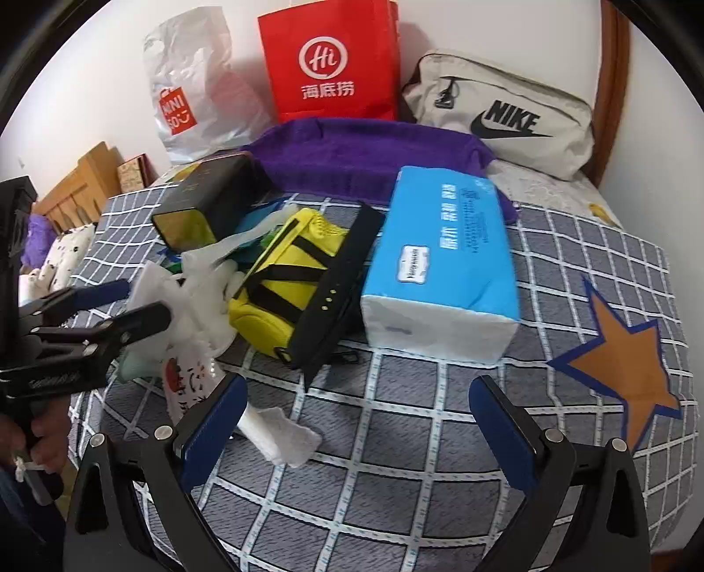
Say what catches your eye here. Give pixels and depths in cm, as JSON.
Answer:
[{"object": "blue tissue pack", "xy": [440, 255], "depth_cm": 14.7}]

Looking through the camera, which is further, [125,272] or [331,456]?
[125,272]

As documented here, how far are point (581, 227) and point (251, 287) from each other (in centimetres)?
35.2

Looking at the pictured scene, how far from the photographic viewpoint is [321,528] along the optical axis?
107 millimetres

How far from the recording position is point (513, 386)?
0.146 meters

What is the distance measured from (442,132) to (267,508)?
489mm

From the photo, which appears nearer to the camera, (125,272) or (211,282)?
(211,282)

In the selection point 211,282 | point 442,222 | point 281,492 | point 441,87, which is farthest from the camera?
point 441,87

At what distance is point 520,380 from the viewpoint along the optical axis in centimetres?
14.8

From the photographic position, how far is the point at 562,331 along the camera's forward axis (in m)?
0.171

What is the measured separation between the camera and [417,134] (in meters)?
0.368

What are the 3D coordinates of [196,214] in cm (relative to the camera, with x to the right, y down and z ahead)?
(-14.9, -7.8, 20.9)

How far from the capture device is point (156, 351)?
14.6cm

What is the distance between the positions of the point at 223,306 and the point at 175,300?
37mm

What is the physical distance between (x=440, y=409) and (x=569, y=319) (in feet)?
0.468

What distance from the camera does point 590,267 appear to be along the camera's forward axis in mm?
209

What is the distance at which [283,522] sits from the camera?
10.9 centimetres

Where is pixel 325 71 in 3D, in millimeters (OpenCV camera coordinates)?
(-54, -388, 337)
